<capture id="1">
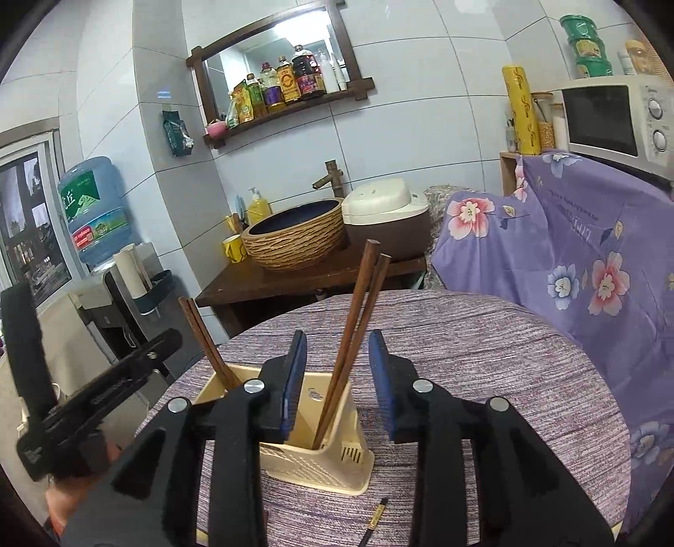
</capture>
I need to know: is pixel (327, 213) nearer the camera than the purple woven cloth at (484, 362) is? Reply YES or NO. NO
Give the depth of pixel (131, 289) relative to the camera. approximately 0.659 m
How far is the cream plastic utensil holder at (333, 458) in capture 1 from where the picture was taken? approximately 0.148 m
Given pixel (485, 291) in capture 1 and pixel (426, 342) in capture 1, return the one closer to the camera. pixel (426, 342) in capture 1
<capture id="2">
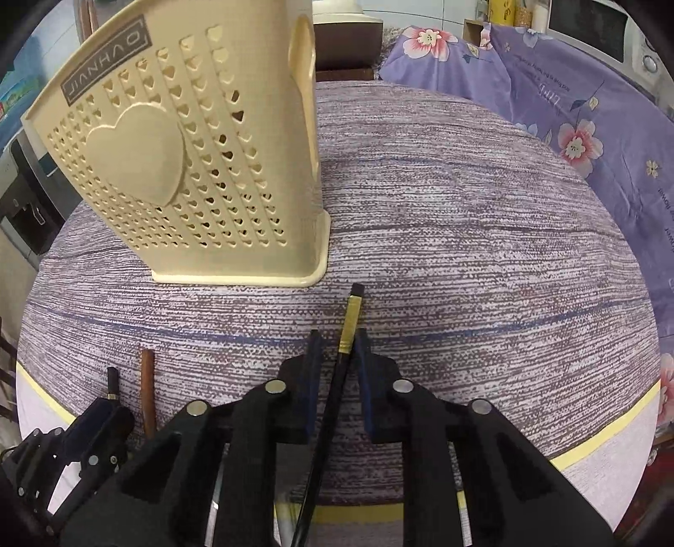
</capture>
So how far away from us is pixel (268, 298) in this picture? approximately 0.145 m
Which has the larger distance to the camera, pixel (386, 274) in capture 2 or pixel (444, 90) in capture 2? pixel (444, 90) in capture 2
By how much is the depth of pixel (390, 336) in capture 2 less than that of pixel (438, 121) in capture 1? 0.750 m
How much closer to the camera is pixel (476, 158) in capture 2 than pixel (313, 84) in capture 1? 0.549 m
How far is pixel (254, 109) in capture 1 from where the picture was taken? approximately 0.853 m
